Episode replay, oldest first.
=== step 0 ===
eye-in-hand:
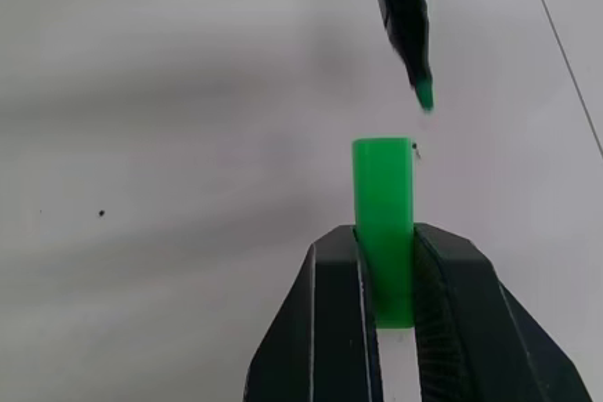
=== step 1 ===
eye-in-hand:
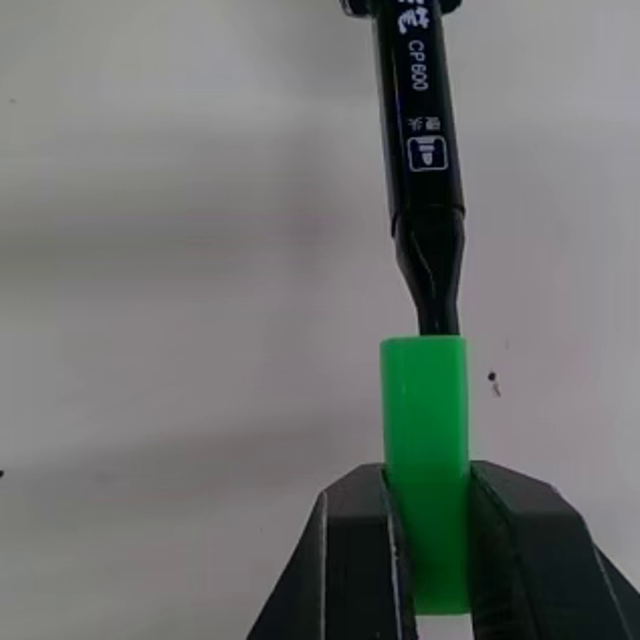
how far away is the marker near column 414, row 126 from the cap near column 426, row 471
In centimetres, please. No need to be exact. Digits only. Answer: 6
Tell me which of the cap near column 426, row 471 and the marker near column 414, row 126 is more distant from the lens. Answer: marker
